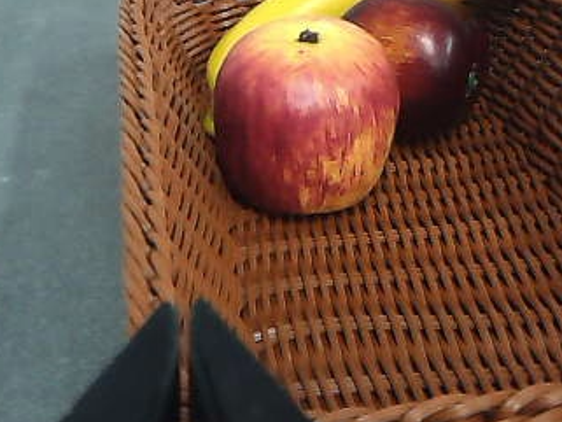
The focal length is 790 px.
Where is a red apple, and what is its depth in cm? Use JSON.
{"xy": [305, 90], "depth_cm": 27.4}
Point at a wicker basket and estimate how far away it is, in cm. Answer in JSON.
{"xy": [515, 312], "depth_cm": 26.4}
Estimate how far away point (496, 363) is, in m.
0.25
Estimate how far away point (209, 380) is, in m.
0.10
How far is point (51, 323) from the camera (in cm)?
28.9
